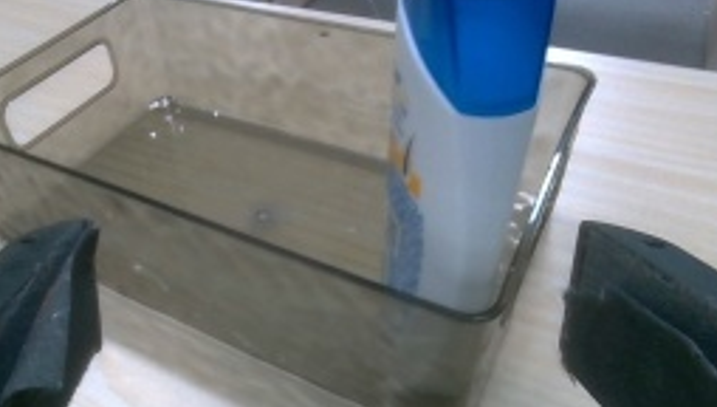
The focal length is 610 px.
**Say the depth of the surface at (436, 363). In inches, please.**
7.8

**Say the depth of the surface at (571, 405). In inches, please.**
9.7

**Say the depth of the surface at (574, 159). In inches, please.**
14.3

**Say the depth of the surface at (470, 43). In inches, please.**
5.7

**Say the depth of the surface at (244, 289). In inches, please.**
8.7

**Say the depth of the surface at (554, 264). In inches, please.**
11.9

